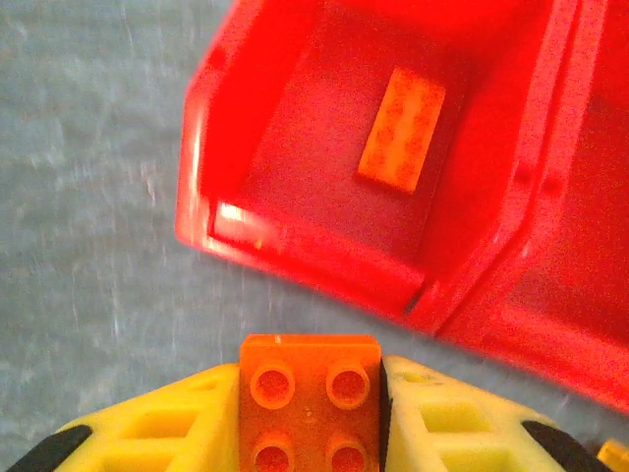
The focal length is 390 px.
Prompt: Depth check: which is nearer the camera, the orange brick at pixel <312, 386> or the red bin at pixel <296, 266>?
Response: the orange brick

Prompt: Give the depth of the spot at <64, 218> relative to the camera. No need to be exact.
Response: 0.19 m

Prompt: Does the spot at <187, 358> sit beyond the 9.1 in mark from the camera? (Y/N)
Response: N

